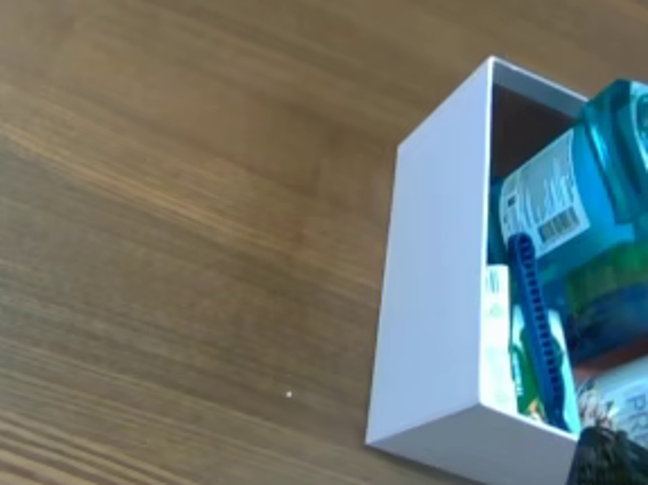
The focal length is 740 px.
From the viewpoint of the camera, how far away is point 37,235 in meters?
0.34

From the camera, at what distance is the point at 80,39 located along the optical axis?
39.6cm

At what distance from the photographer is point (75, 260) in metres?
0.34

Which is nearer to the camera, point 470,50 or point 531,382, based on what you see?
point 531,382

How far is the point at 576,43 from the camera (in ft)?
1.97

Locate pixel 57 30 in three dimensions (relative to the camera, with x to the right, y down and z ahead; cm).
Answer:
(-15.0, -12.0, 39.1)

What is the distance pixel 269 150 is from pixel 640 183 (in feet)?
0.62

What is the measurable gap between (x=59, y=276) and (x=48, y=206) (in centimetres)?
3.7

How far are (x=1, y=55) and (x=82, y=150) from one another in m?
0.07

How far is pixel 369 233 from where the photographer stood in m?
0.43

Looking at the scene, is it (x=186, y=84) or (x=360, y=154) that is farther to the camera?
(x=360, y=154)

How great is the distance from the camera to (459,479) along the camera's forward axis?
385 millimetres

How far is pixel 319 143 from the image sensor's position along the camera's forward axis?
1.442ft

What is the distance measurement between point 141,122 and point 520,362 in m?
0.23

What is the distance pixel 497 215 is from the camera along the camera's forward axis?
1.395 ft

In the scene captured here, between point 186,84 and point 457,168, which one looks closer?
point 457,168

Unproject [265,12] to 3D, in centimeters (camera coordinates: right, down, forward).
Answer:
(-3.9, -14.9, 46.8)

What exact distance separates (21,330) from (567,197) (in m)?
0.27

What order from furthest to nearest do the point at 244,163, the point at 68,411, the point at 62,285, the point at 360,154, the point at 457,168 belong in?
the point at 360,154
the point at 244,163
the point at 457,168
the point at 62,285
the point at 68,411

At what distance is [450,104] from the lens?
414mm

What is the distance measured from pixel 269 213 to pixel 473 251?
0.380 ft

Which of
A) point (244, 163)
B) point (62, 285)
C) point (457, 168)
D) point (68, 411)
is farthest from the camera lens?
point (244, 163)

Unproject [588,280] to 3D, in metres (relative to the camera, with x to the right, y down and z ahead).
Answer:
(0.134, 0.019, 0.400)
